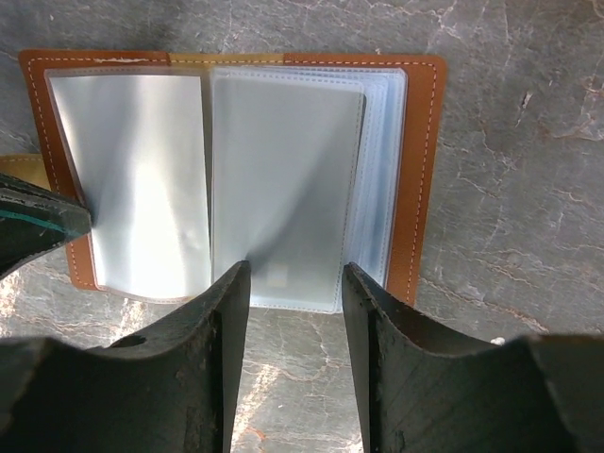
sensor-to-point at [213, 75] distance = 14.0 cm.
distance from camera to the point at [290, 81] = 13.9 cm.
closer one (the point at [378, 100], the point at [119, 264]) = The point at [378, 100].
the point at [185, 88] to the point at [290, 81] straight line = 4.0 cm.
